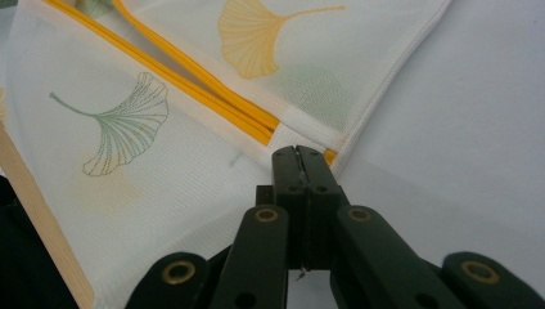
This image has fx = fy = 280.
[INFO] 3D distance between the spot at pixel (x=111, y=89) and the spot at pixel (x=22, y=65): 0.101 m
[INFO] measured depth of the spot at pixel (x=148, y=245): 0.115 m
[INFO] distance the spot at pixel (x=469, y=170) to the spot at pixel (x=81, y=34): 0.253 m
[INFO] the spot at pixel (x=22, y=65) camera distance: 0.215 m
